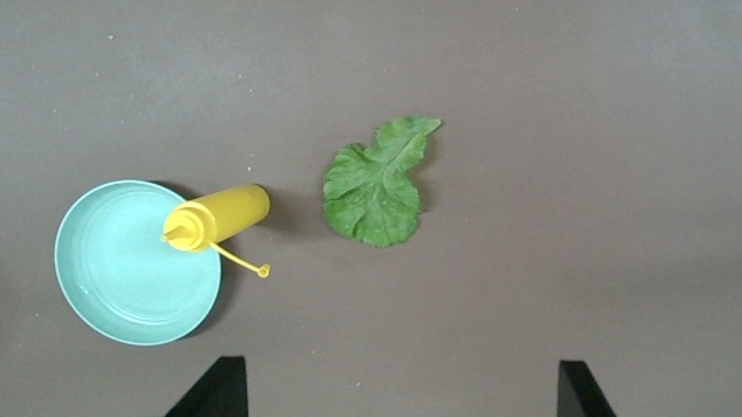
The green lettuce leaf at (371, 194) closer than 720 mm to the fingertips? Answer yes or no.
Yes.
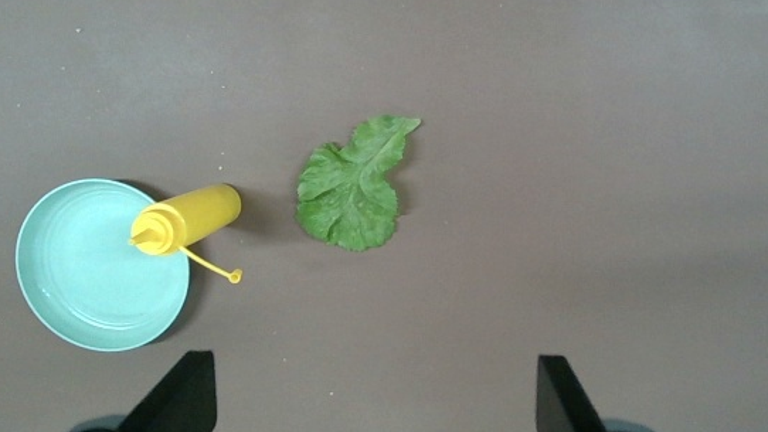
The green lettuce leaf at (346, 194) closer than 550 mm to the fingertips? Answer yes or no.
Yes.
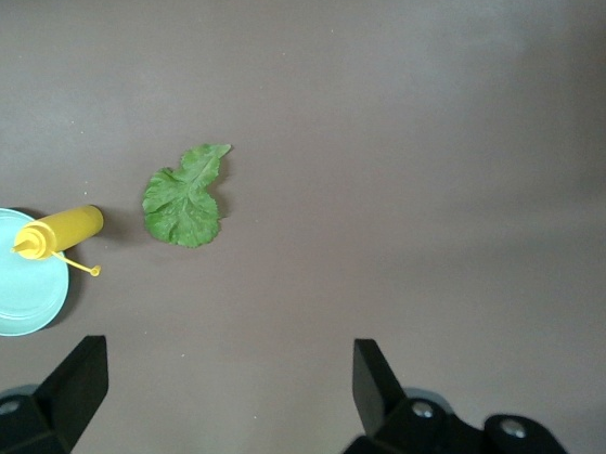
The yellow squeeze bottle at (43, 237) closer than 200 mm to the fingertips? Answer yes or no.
No.
